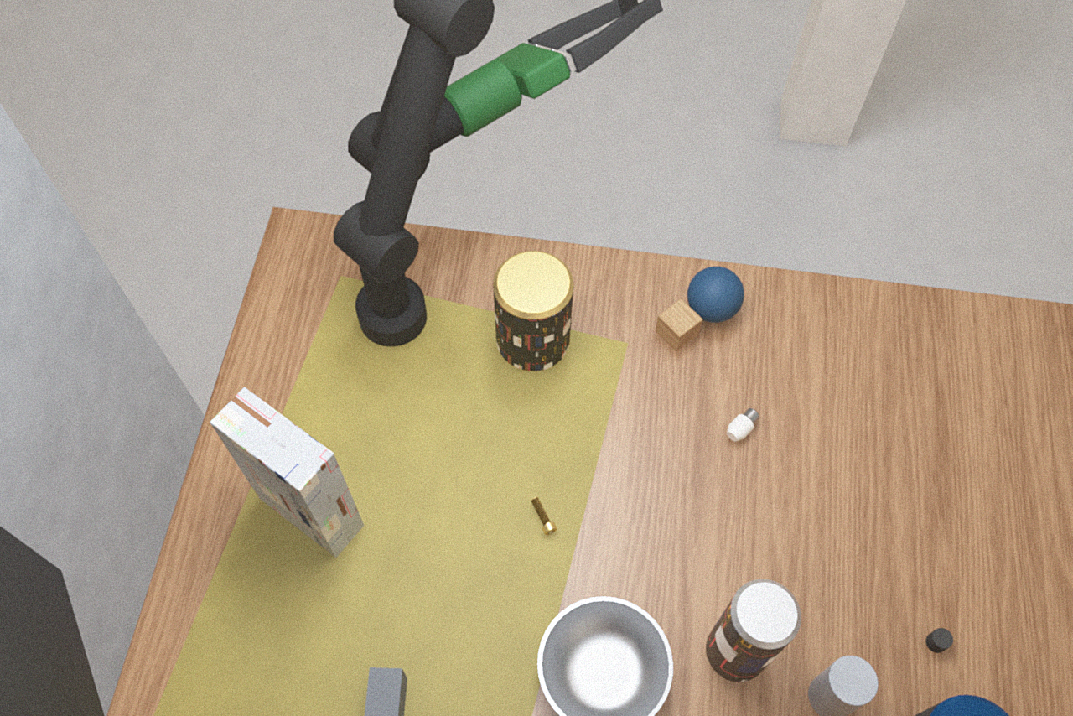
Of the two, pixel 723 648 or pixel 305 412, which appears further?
pixel 305 412

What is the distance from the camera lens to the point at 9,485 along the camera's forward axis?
1.15m

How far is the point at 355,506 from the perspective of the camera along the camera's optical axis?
897mm

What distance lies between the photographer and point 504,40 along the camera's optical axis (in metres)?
2.18

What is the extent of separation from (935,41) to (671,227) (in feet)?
2.50

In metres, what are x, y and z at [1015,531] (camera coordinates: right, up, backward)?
(0.440, -0.159, -0.945)

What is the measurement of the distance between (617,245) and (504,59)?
94.9cm

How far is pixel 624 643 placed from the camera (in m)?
0.89

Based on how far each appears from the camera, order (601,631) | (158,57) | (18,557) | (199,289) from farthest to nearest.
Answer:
(158,57), (199,289), (601,631), (18,557)

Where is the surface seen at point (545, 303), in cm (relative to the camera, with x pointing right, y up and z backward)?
(0.8, 5.0, -92.9)

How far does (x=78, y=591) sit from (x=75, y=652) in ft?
2.02

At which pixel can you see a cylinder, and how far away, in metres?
(843, 687), 0.810 metres

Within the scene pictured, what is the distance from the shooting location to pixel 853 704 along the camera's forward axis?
0.80 meters

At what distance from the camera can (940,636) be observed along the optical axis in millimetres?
881

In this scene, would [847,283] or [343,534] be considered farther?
[847,283]

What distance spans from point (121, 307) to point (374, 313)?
52.5cm

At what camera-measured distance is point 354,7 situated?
7.279ft

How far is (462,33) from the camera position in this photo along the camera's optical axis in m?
0.77

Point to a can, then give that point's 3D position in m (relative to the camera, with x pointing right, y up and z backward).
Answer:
(753,630), at (0.162, -0.203, -0.767)
